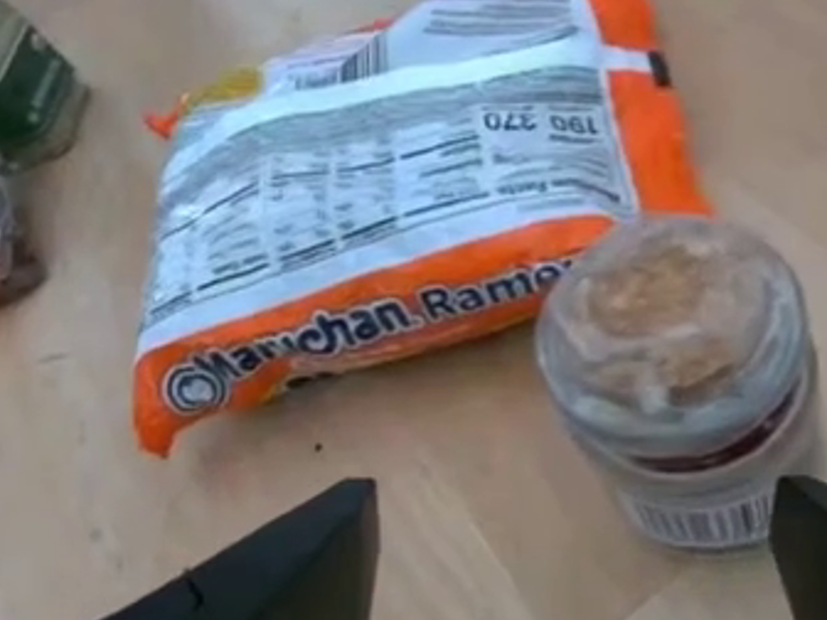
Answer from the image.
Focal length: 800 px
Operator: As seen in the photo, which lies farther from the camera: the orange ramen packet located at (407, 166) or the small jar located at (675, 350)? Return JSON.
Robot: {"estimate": "orange ramen packet"}
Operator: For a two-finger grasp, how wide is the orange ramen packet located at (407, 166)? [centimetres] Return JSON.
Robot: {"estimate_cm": 13.3}
